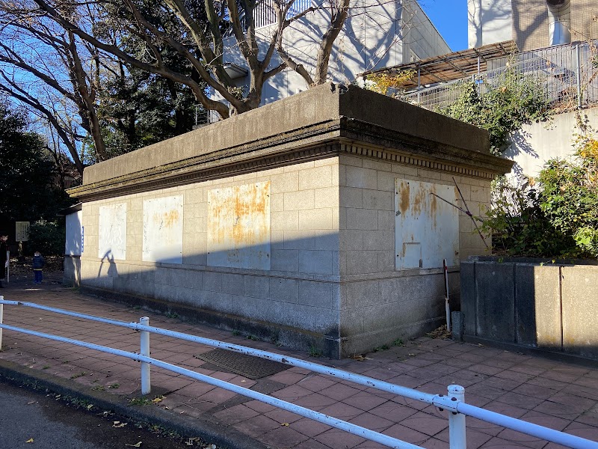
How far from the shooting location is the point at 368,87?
50.2ft

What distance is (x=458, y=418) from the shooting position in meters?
2.21

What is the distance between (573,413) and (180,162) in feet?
23.2

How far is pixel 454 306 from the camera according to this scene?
25.2 feet

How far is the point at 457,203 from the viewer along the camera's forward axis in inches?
308

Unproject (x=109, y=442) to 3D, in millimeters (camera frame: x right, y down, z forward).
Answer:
(-1579, 1816, 3709)

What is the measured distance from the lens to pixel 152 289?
9.39 meters

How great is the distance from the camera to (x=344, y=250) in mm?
5883

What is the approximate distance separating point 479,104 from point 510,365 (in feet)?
29.1

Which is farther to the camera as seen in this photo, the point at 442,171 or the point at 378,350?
the point at 442,171

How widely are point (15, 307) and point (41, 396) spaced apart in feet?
21.4

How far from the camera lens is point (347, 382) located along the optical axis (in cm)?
493

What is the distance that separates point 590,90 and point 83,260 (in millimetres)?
13953

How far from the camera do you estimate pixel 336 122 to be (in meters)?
5.61

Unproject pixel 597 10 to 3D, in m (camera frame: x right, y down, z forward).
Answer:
(9.87, -7.06, 14.72)

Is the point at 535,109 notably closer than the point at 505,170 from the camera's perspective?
No

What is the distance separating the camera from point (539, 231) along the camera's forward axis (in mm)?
6641

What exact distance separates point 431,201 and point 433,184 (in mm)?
293

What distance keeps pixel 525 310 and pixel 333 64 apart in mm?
14261

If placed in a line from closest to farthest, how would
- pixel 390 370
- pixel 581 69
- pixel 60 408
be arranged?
1. pixel 60 408
2. pixel 390 370
3. pixel 581 69

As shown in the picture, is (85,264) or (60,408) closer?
(60,408)

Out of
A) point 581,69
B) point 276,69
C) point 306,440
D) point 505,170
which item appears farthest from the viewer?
point 276,69

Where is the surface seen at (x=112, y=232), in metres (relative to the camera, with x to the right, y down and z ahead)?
(-4.60, 0.19, 10.98)
